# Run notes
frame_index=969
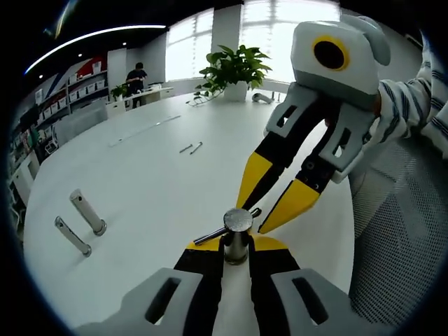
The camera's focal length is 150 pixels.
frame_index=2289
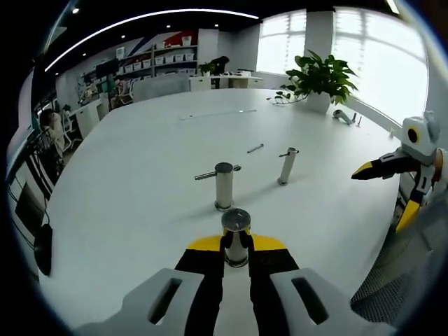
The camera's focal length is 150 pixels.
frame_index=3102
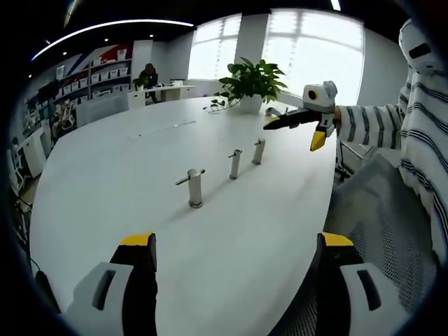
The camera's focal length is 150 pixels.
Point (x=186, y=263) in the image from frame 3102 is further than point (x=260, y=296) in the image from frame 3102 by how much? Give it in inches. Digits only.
1.0
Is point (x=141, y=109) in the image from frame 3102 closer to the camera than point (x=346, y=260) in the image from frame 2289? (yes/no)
No
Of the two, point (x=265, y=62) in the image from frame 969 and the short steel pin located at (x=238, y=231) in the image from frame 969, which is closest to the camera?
short steel pin located at (x=238, y=231) in the image from frame 969
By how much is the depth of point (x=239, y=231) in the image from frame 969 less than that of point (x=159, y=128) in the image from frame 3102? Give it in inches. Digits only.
16.2
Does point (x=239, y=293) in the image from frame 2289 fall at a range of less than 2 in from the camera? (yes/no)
No
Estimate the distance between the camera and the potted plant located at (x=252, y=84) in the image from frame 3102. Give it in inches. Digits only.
28.7
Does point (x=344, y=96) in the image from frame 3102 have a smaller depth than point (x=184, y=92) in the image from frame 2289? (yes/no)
No
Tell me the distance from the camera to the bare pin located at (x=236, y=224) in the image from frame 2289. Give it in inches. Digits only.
3.7
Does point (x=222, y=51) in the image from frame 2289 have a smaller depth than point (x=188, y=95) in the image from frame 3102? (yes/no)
No
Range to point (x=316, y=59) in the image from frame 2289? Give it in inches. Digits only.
20.6
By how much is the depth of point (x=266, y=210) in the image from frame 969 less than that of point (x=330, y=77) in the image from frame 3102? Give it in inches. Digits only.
54.8
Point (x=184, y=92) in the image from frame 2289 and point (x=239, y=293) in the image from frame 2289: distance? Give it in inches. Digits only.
42.6
